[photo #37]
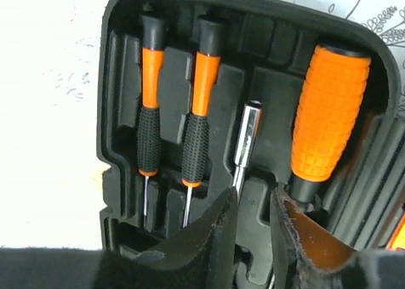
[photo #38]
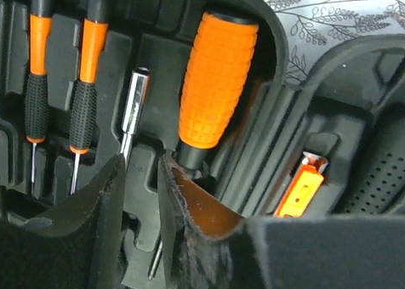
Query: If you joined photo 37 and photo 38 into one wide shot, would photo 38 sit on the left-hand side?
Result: No
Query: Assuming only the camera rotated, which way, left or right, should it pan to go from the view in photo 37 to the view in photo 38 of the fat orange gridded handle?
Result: Right
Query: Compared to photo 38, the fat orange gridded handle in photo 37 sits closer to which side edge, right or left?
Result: Right
